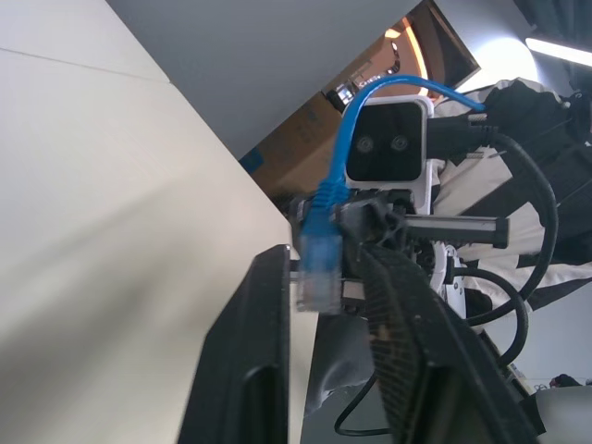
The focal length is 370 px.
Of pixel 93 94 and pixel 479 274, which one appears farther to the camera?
pixel 93 94

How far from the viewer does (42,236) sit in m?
0.21

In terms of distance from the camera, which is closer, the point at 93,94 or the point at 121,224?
the point at 121,224

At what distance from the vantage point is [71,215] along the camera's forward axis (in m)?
0.24

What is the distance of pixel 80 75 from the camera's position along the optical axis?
0.35 m

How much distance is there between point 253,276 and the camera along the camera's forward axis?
8.0 centimetres

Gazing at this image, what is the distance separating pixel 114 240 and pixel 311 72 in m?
0.72

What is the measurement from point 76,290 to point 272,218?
36.3cm

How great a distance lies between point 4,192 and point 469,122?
0.843 feet

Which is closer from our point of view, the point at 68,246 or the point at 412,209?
the point at 412,209

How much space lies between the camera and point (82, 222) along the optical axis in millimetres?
245

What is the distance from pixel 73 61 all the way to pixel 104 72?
41 millimetres

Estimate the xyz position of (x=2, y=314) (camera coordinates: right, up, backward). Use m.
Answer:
(-0.139, -0.043, -0.170)

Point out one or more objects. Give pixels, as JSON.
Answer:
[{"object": "clear plug", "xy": [316, 267]}]

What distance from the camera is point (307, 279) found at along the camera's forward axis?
0.318 ft

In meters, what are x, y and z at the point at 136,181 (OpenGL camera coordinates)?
(-0.142, 0.038, -0.323)

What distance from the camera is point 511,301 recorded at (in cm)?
22.2

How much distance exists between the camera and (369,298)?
0.09 m
